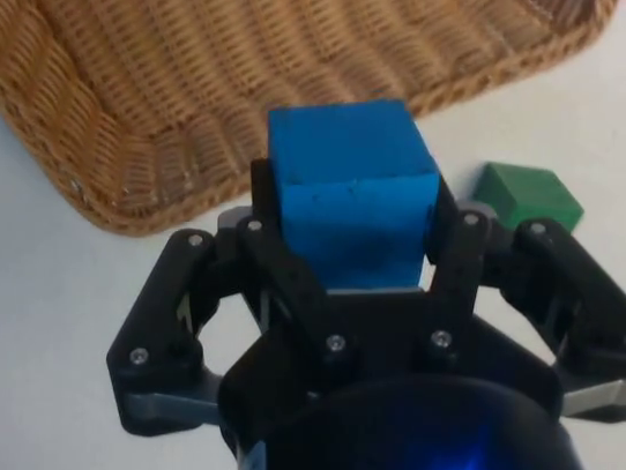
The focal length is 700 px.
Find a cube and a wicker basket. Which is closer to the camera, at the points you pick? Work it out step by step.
Cube: pixel (351, 191), depth ≈ 18.8 cm
Wicker basket: pixel (119, 139), depth ≈ 40.6 cm
Depths: 18.8 < 40.6
Answer: cube
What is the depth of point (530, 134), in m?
0.46
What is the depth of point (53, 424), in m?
0.59
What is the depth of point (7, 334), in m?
0.52
